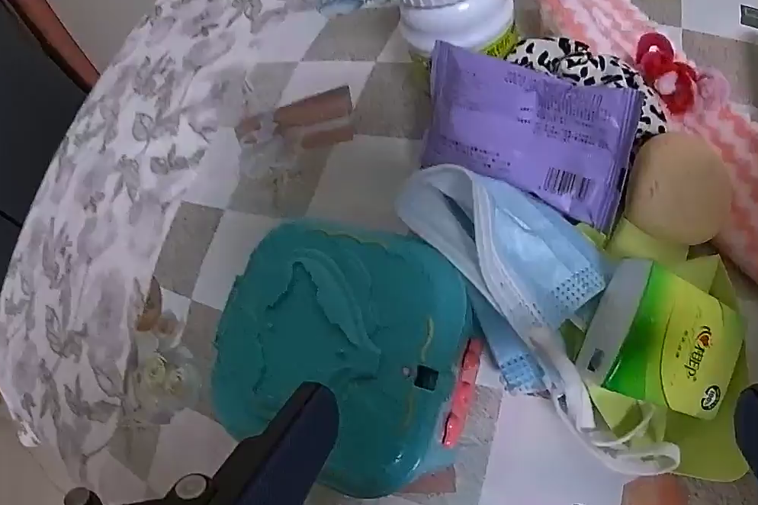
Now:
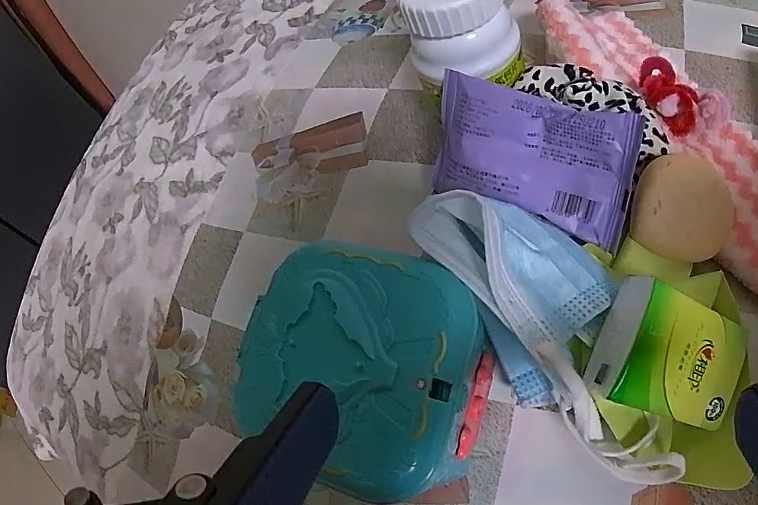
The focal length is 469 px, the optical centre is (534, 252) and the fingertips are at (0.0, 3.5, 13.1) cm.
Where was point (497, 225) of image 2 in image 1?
[487, 203]
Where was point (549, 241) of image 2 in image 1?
[542, 220]
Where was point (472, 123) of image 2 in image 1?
[462, 96]
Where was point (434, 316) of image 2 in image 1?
[420, 299]
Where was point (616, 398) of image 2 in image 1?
[611, 386]
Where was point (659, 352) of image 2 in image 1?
[656, 338]
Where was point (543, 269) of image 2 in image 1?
[535, 250]
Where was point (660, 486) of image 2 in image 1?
[653, 476]
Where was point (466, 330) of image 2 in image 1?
[454, 314]
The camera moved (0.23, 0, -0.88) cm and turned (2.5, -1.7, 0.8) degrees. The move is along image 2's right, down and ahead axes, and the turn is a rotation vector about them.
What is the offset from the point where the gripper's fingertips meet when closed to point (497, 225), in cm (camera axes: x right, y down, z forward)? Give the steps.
In image 1: (487, 203)
Lens distortion: small
Without the rotation = (487, 203) rotated by (-2.5, 1.7, -0.8) degrees = (501, 224)
Disparity in x = 501 - 497 = 4 px, too small to triangulate
Depth by eye: about 16.0 cm
Right of the camera = (x - centre x) * depth / focal length = (497 - 534) * 16.0 / 469 = -1.3 cm
Down from the camera = (y - centre y) * depth / focal length = (225 - 252) * 16.0 / 469 = -0.9 cm
From the fingertips = (right, down, depth) - fingertips = (-1.3, -0.9, 16.0) - (0.0, 3.5, 13.1) = (-1.3, -4.4, 2.9) cm
Between the fingers? no
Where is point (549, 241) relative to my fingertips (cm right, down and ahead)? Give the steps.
In image 1: (542, 220)
Lens distortion: small
Without the rotation = (542, 220) rotated by (-2.5, 1.7, -0.8) degrees = (556, 240)
Disparity in x = 556 - 549 = 7 px, too small to triangulate
Depth by eye: about 19.4 cm
Right of the camera = (x - centre x) * depth / focal length = (549 - 534) * 19.4 / 469 = 0.6 cm
Down from the camera = (y - centre y) * depth / focal length = (241 - 252) * 19.4 / 469 = -0.5 cm
From the fingertips = (right, down, depth) - fingertips = (0.6, -0.5, 19.4) - (0.0, 3.5, 13.1) = (0.6, -4.0, 6.3) cm
Between the fingers? no
